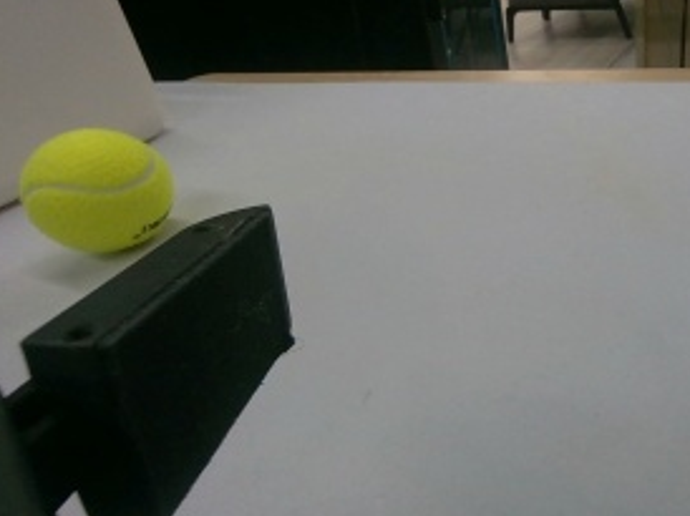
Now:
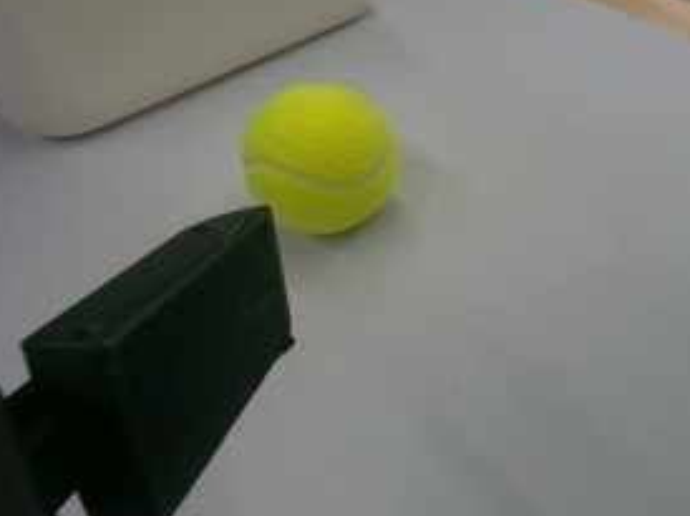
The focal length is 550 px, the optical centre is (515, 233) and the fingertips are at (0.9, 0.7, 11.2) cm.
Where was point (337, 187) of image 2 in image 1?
[109, 191]
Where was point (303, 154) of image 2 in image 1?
[71, 168]
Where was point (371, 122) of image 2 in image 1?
[134, 141]
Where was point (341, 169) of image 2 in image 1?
[109, 175]
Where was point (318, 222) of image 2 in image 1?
[99, 229]
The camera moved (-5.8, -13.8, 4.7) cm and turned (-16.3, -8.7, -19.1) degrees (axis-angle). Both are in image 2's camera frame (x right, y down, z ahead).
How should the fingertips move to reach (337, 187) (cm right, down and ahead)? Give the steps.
Match in image 1: (109, 191)
Lens distortion: small
Corrected for the turn = (109, 191) rotated by (16.3, 8.7, 19.1) degrees = (254, -82)
Parallax in y = -82 - 187 = -269 px
Pixels from centre = -82 - 233 = -315 px
Depth = (focal length · move down - pixels from centre · move ahead) / parallax = (550 · (-13.8) - (-315) · 4.7) / (-269) = (-7590 - (-1480.5)) / (-269) = -6109.5 / (-269) = 22.7 cm
Right of the camera = (x - centre x) · depth / focal length = (337 - 515) · 22.7 / 550 = -7.3 cm
Down from the camera = (y - centre y) · depth / focal length = (187 - 233) · 22.7 / 550 = -1.9 cm
From the fingertips = (right, down, depth) - fingertips = (-7.3, -1.9, 22.7) - (0.9, 0.7, 11.2) = (-8.2, -2.6, 11.5) cm
Would the fingertips close on that exact spot? no
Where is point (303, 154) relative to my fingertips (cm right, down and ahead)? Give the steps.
Match in image 1: (71, 168)
Lens distortion: small
Corrected for the turn = (71, 168) rotated by (16.3, 8.7, 19.1) degrees = (224, -117)
Parallax in y = -117 - 154 = -271 px
Pixels from centre = -117 - 233 = -350 px
Depth = (focal length · move down - pixels from centre · move ahead) / parallax = (550 · (-13.8) - (-350) · 4.7) / (-271) = (-7590 - (-1645)) / (-271) = -5945 / (-271) = 21.9 cm
Right of the camera = (x - centre x) · depth / focal length = (303 - 515) · 21.9 / 550 = -8.4 cm
Down from the camera = (y - centre y) · depth / focal length = (154 - 233) · 21.9 / 550 = -3.1 cm
From the fingertips = (right, down, depth) - fingertips = (-8.4, -3.1, 21.9) - (0.9, 0.7, 11.2) = (-9.3, -3.8, 10.7) cm
Would the fingertips close on that exact spot? no
